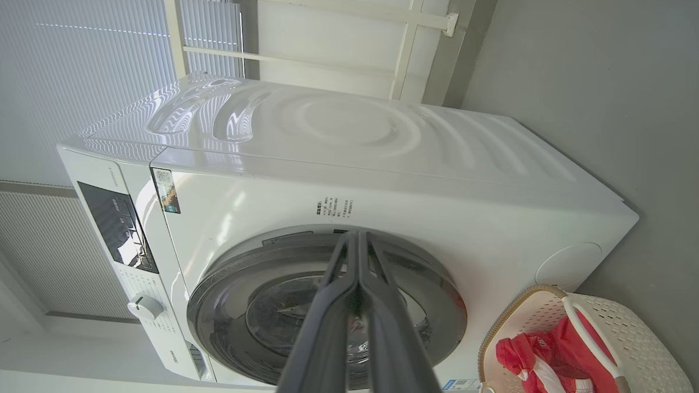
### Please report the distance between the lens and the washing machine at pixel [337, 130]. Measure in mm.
576 millimeters, roughly.

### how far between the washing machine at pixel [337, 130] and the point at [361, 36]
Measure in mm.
They're about 862 millimeters apart.

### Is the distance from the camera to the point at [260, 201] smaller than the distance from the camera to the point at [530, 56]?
yes

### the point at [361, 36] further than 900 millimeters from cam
yes

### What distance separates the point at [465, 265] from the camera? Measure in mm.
Its depth is about 463 millimeters.

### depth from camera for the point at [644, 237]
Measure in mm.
Looks like 452 millimeters.

